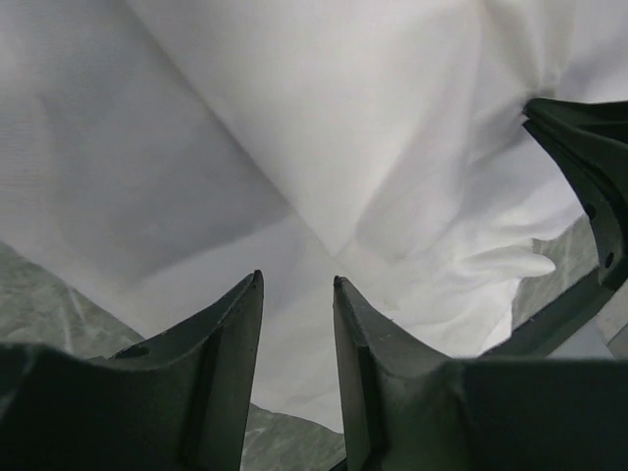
The white cloth near column 192, row 144: how far in front of the fingers, along the direction the hand points?
A. 16 mm
B. 34 mm
C. 75 mm
B
My fingers vs the white cloth near column 192, row 144: how far apart, left to right?
A. left 39 mm
B. right 39 mm
A
